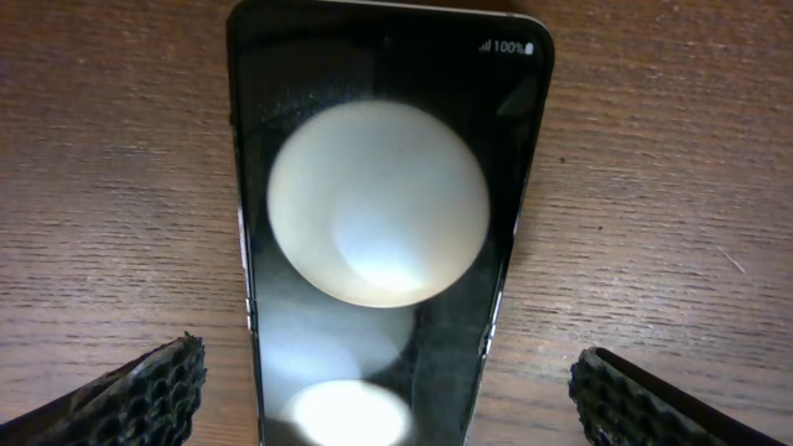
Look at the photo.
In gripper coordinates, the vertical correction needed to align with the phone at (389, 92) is 6 centimetres up.
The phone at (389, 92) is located 6 centimetres from the end effector's fingertips.
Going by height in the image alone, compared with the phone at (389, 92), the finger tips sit lower.
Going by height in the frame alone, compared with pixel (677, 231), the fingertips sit lower.
